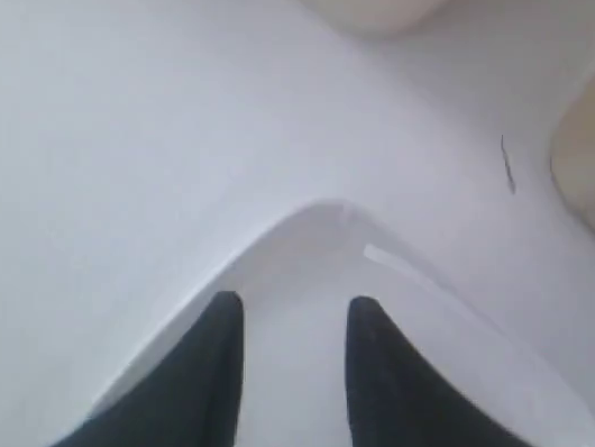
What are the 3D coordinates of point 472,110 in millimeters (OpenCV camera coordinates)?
(110, -71, 346)

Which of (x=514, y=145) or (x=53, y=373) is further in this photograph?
(x=514, y=145)

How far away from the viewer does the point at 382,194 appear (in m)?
0.320

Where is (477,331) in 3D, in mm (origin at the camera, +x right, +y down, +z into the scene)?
(102, 62, 315)

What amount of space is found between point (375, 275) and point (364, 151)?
0.243 feet

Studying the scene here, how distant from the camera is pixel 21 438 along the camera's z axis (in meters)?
0.253

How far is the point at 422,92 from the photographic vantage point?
0.341m

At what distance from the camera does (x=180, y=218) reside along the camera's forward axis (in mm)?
290

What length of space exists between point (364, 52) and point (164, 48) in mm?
118

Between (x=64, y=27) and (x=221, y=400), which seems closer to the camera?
(x=221, y=400)

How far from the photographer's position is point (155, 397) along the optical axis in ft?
0.276

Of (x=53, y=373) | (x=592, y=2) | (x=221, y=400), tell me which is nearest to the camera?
(x=221, y=400)

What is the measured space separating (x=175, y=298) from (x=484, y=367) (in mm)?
174

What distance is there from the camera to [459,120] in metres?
0.343

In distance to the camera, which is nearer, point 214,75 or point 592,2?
point 214,75

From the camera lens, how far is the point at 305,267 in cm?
29.7

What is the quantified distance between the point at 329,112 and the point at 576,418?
0.741 ft

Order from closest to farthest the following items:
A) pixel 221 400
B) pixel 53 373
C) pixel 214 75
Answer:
pixel 221 400, pixel 53 373, pixel 214 75

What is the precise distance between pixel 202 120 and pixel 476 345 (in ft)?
0.650

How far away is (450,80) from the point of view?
13.68 inches

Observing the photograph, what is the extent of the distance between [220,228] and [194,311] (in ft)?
0.147

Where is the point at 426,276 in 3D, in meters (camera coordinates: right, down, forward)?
(0.073, 0.030, 0.313)

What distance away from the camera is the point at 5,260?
0.268 metres
